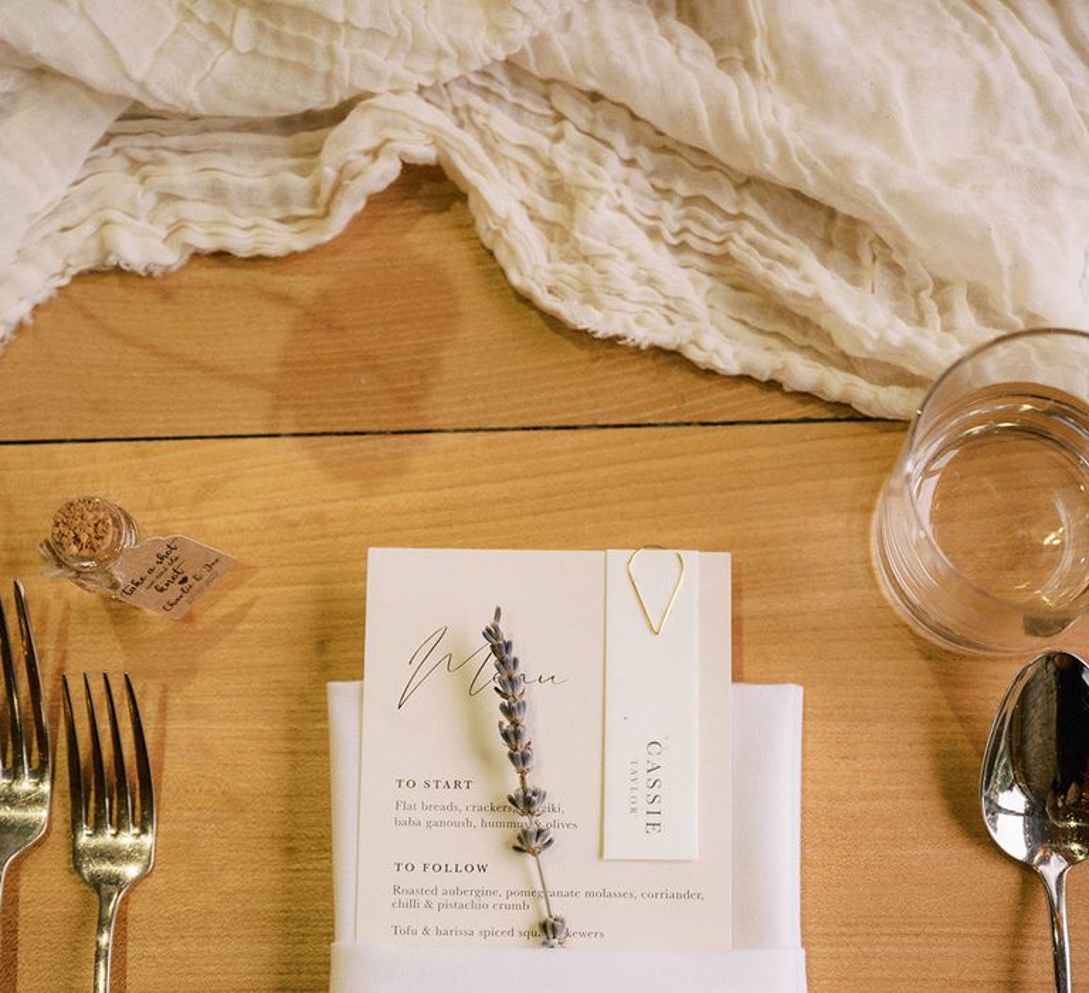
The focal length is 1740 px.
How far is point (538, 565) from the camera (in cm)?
50.9
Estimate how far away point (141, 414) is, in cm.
53.4
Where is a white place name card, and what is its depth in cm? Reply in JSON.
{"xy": [652, 705], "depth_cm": 50.2}
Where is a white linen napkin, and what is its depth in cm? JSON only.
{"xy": [627, 972], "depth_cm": 48.5}
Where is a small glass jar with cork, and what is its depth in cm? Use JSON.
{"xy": [90, 542], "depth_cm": 48.9}
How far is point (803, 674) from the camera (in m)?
0.51
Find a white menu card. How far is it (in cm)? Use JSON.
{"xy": [472, 773], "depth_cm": 50.1}
